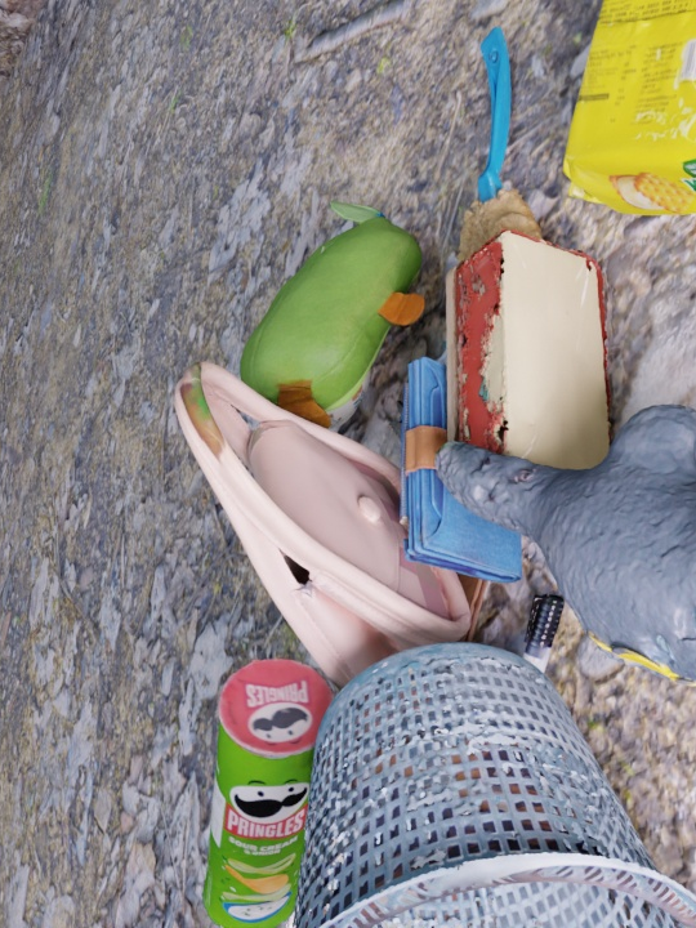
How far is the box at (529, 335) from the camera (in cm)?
74.0
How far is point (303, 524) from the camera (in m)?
0.71
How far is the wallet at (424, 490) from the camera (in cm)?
77.4
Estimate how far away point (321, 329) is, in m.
0.89
